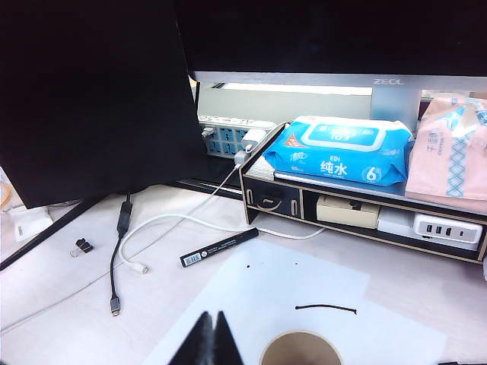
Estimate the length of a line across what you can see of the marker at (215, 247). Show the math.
Actual size ~ 13.9 cm
Opposite edges: (181, 262), (258, 231)
Apparent size = sqrt((258 - 181)**2 + (262 - 231)**2) = 83 px
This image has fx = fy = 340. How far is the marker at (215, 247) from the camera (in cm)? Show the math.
Depth = focal length * actual size / apparent size = 340 * 13.9 / 83 = 56.9 cm
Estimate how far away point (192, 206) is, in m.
0.70
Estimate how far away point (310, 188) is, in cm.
51.8
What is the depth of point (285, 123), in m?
0.69
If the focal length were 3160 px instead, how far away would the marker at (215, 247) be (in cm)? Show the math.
Depth = focal length * actual size / apparent size = 3160 * 13.9 / 83 = 529.2 cm
